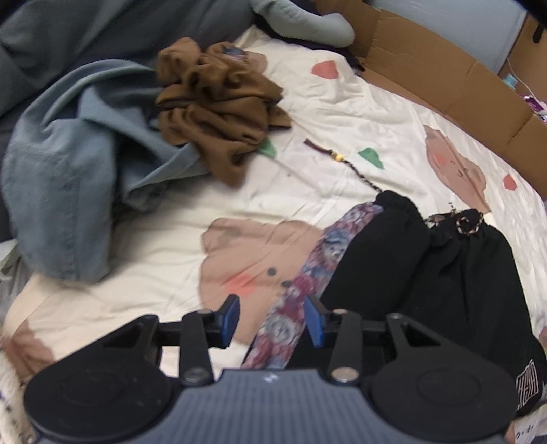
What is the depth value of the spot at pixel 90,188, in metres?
0.218 metres
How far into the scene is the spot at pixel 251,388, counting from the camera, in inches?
2.1 inches
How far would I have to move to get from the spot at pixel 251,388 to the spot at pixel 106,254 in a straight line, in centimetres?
29.1 centimetres
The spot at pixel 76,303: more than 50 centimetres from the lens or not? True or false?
false
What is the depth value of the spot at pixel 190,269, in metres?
0.307 metres
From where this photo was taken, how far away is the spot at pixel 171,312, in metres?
0.281 metres
